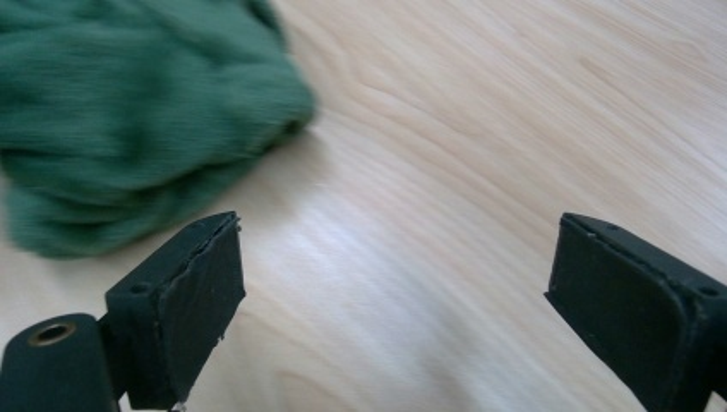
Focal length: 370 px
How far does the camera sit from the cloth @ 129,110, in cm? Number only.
13.4
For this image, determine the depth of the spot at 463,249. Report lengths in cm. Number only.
15.6
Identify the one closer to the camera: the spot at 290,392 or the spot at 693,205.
spot at 290,392
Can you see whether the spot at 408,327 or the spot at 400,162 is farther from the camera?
spot at 400,162
